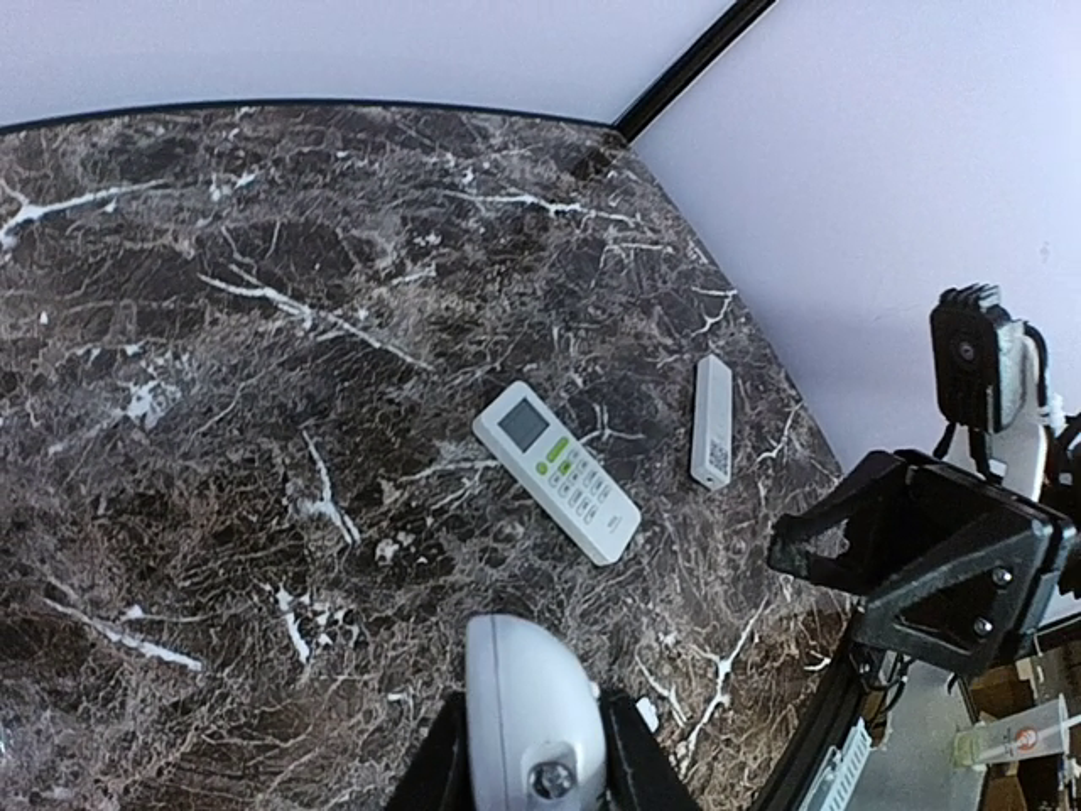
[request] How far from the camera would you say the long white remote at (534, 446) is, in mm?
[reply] 393
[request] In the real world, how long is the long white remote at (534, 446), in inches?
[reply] 5.4
